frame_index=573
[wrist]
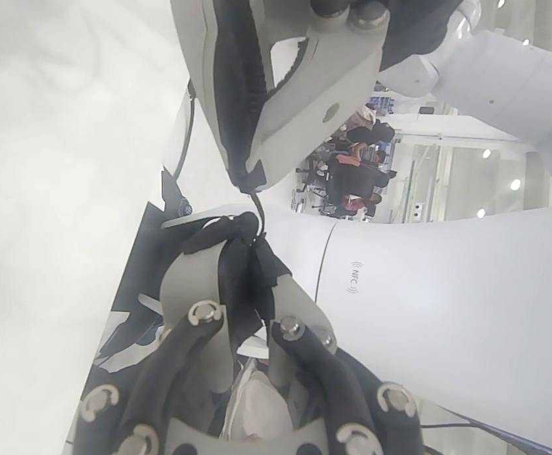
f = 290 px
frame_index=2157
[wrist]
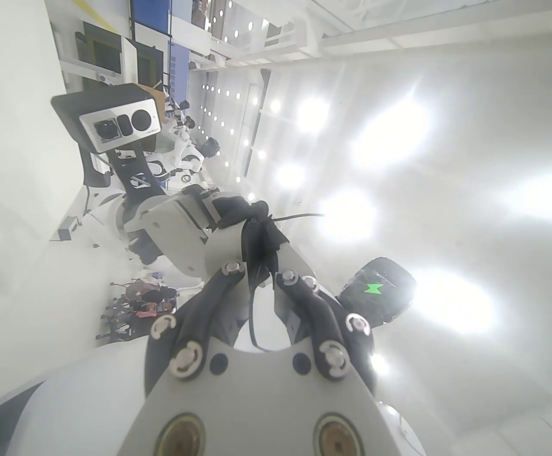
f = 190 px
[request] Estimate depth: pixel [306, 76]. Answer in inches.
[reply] 171.6
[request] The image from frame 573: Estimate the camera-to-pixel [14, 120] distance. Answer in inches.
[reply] 8.2
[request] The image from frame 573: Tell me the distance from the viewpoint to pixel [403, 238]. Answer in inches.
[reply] 14.5
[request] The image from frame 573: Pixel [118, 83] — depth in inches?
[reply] 11.6
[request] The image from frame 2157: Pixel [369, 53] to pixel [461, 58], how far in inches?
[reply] 60.4
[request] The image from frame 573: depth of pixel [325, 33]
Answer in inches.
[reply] 3.3
